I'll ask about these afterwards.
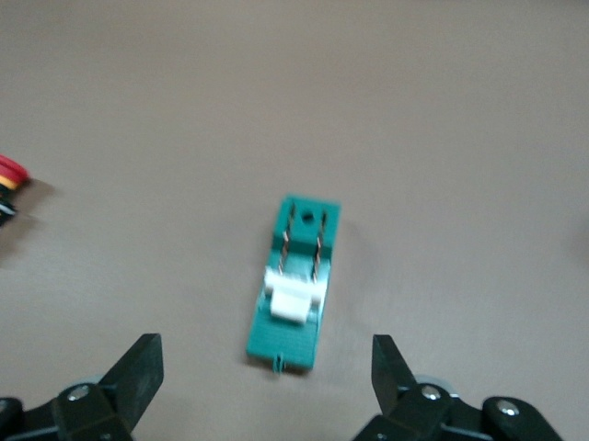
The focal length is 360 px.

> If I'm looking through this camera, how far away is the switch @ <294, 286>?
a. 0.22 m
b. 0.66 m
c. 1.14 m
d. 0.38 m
a.
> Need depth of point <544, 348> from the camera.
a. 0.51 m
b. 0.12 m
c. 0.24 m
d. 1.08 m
c.
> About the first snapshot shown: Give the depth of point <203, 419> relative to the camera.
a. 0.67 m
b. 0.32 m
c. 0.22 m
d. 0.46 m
c.
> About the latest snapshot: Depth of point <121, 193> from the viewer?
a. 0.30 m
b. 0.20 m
a.
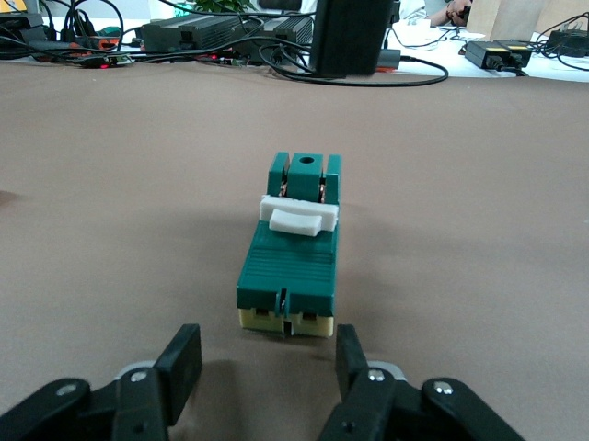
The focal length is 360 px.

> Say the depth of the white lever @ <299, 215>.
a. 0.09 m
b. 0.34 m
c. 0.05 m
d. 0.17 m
d.
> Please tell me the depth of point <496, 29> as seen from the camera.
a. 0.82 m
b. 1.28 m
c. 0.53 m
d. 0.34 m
a.
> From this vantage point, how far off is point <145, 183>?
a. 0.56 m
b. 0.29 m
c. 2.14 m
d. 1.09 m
b.
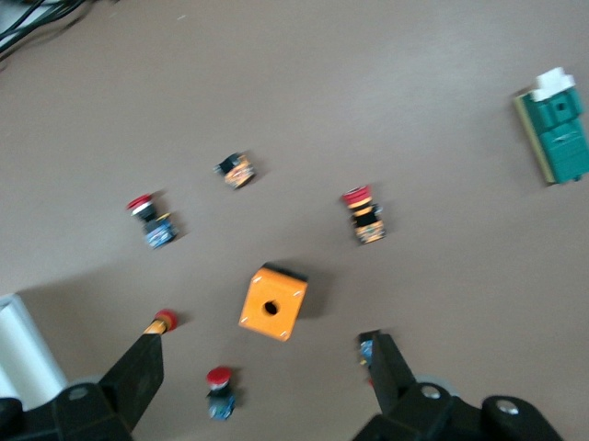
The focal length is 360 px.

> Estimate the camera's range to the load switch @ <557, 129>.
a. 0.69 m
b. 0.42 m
b.
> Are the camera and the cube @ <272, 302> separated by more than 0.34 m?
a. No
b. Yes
b.
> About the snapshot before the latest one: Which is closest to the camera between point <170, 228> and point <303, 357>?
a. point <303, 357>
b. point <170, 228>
a.
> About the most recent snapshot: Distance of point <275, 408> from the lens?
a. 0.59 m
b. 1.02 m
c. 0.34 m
a.
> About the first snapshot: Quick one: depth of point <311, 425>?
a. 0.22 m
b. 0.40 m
a.
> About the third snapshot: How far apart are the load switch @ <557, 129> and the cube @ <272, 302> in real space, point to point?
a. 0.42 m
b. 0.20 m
a.
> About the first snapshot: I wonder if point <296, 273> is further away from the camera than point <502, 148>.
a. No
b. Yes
a.
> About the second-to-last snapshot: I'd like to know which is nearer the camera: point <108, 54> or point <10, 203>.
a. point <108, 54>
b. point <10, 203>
b.
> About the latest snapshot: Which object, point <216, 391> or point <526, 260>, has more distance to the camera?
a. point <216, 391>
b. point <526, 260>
a.
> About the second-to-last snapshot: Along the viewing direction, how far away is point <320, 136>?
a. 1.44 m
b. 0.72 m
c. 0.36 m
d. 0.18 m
c.
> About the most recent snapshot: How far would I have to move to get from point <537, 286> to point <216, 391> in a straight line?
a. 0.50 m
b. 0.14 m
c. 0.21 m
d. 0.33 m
a.
